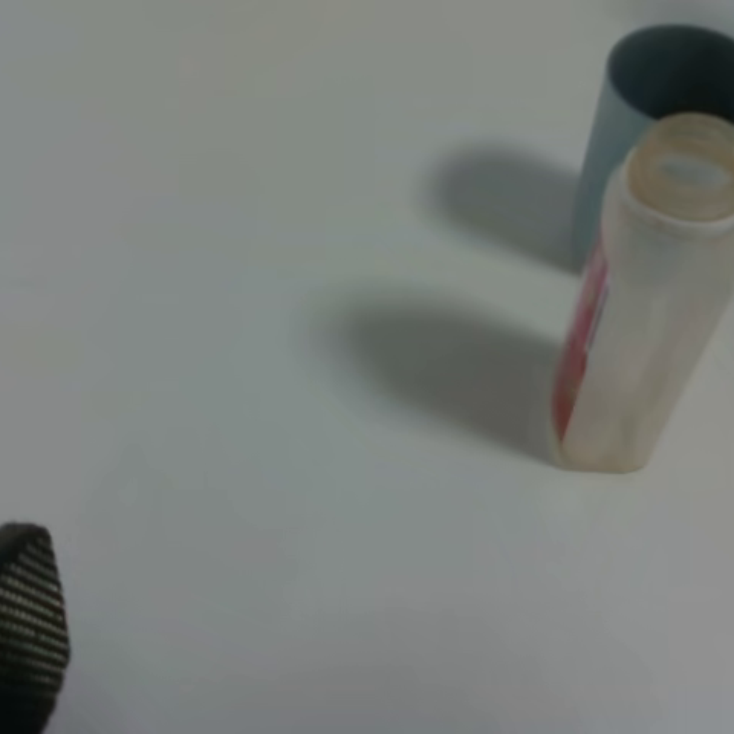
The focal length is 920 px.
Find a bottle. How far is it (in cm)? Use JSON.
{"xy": [661, 268], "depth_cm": 30.9}
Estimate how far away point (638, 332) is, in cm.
32.7
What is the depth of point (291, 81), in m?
0.54
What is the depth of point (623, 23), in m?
0.58
